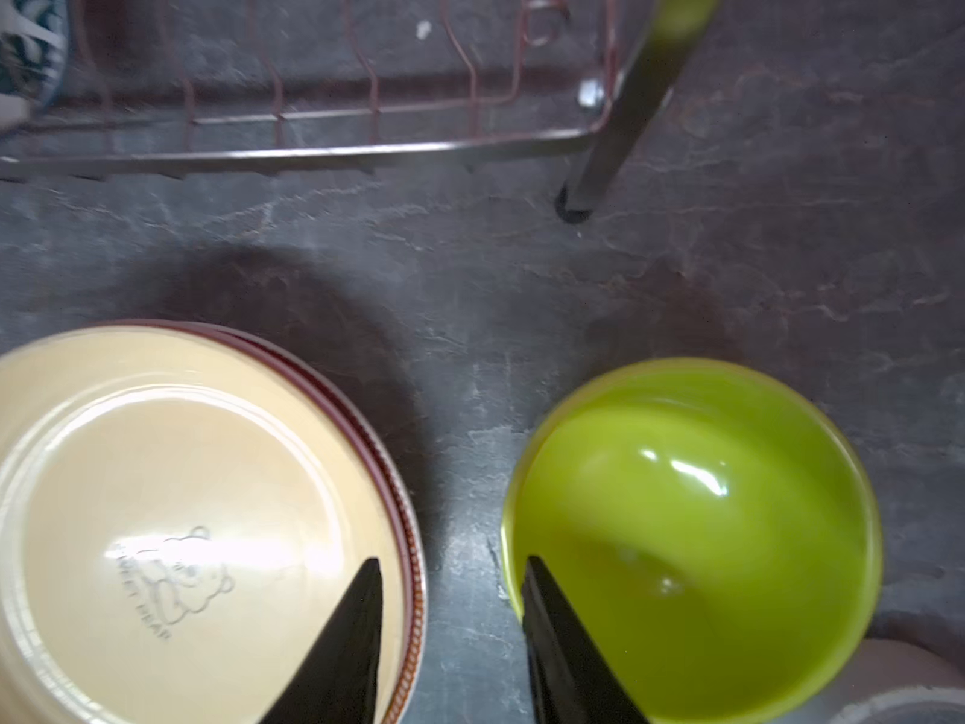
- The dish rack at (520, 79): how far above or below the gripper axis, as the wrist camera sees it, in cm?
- Just 10.7 cm up.
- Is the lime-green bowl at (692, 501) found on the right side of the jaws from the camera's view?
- yes
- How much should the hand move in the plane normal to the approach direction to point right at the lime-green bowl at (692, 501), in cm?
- Shift 9.6 cm to the right and 3.0 cm down.
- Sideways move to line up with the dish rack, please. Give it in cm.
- I'd say 3.5 cm to the right.
